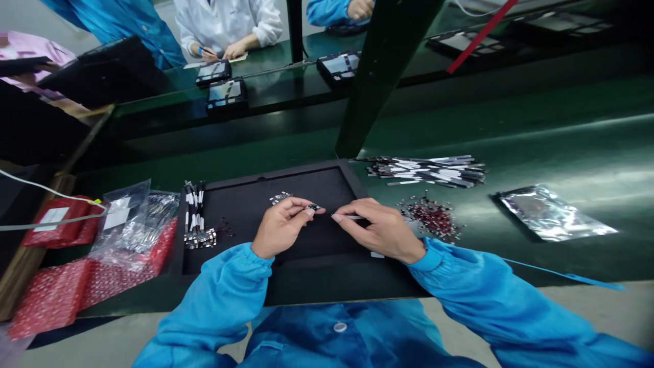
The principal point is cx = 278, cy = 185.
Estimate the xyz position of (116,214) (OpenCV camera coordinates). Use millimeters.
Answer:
(-425, 101, 422)

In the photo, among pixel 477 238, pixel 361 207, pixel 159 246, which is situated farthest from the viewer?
pixel 159 246

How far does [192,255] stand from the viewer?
13.15 inches

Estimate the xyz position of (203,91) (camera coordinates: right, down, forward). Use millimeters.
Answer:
(-345, -572, 739)

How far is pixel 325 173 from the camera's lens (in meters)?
0.382

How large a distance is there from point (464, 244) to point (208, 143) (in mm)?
907

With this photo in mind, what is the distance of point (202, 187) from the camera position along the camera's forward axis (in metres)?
0.407

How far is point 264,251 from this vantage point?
230 millimetres

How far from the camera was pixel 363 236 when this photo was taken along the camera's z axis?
0.728 ft

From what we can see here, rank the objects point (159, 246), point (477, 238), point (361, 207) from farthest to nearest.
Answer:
point (159, 246)
point (477, 238)
point (361, 207)

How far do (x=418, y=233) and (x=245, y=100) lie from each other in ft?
2.415

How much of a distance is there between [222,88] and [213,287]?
863 mm

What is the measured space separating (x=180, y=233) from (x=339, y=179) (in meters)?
0.390

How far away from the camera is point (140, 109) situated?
0.776 meters

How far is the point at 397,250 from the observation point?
21.2 cm

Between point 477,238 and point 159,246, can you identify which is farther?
point 159,246

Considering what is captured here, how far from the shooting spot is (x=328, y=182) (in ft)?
1.221

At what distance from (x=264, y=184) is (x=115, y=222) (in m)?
0.399

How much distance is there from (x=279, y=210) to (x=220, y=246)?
0.184 meters

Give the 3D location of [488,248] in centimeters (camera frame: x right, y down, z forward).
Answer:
(36.0, 14.4, 27.4)

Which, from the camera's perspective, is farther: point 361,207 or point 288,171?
point 288,171

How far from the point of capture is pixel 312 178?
0.384 metres
